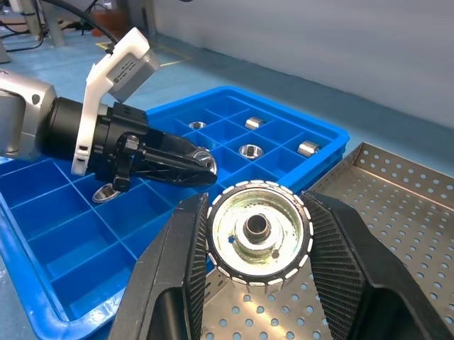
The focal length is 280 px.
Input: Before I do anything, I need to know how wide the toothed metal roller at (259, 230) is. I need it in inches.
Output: It measures about 1.3 in.
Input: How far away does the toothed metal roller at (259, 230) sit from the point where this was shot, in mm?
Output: The depth is 84 mm.
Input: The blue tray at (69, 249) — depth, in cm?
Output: Its depth is about 26.8 cm.
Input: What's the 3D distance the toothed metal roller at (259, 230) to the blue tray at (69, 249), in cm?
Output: The distance is about 25.0 cm.
